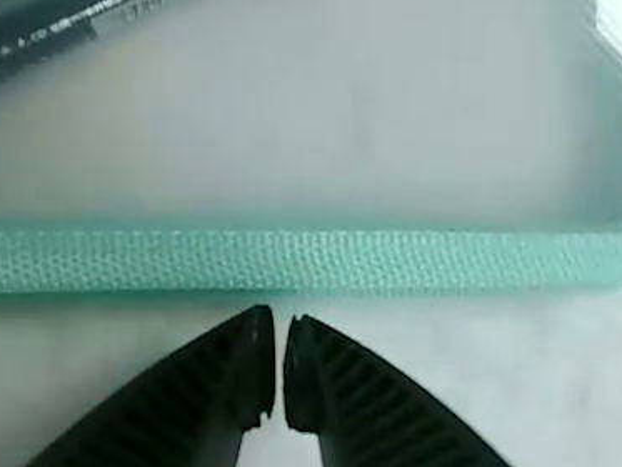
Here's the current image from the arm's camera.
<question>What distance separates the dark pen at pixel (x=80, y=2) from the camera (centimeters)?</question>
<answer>14</answer>
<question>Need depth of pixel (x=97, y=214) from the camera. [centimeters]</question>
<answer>14</answer>
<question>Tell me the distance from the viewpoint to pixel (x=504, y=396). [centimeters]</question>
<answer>15</answer>
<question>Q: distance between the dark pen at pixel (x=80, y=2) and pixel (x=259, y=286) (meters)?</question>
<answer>0.06</answer>
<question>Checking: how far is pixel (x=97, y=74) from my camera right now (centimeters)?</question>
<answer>15</answer>
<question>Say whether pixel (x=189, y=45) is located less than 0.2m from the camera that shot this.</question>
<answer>Yep</answer>
